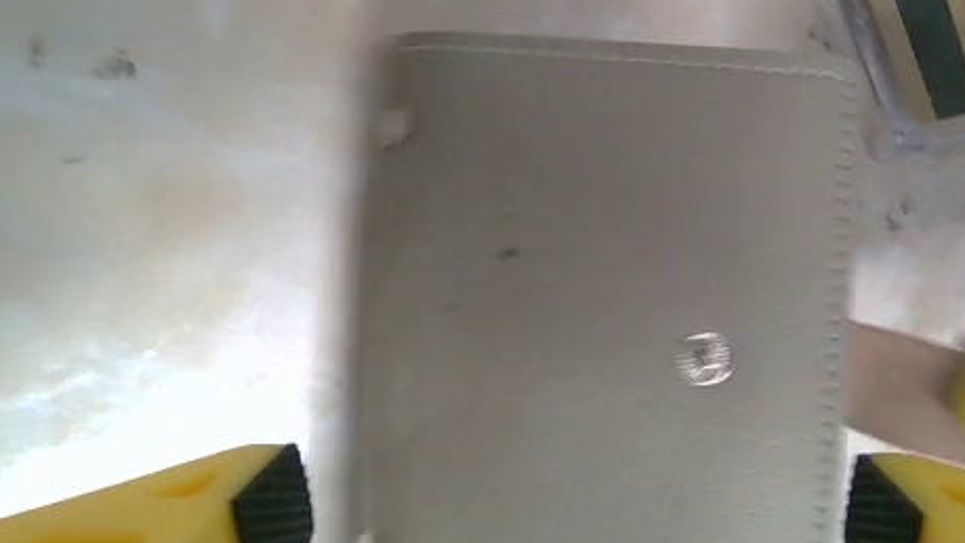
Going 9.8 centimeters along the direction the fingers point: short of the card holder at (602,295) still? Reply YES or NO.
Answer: NO
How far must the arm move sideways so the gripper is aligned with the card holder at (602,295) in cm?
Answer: 0.4 centimeters to the right.
